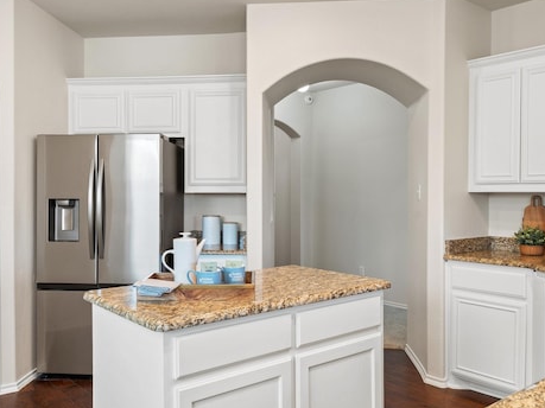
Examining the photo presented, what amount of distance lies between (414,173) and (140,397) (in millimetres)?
2913

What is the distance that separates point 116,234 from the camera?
3.56 metres

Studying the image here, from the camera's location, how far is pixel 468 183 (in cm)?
377

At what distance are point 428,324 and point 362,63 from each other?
1.97 metres

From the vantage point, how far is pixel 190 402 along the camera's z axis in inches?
66.3

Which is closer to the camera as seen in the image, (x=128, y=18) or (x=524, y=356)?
(x=524, y=356)

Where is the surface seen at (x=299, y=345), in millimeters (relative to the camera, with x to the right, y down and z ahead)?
(107, 563, 2011)

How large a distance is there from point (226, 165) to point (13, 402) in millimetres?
2294

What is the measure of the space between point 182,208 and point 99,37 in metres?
1.80

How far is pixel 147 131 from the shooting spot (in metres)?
4.23

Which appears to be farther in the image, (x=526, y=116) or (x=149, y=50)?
(x=149, y=50)

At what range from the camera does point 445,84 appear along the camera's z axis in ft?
11.8

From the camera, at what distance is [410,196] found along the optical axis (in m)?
4.19

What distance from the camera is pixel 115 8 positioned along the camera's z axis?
383cm

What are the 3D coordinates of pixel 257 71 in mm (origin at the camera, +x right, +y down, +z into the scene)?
(-116, -978, 3698)

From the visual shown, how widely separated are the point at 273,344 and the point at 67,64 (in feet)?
11.1

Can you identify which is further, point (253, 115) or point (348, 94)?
point (348, 94)

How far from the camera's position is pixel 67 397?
3.28 metres

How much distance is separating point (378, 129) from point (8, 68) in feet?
13.3

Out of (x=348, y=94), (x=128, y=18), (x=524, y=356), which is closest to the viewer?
(x=524, y=356)

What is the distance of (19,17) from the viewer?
11.3 feet

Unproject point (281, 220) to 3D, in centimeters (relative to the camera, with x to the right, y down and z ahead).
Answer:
(13, 22, 710)

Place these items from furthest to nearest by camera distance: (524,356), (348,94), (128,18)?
(348,94), (128,18), (524,356)
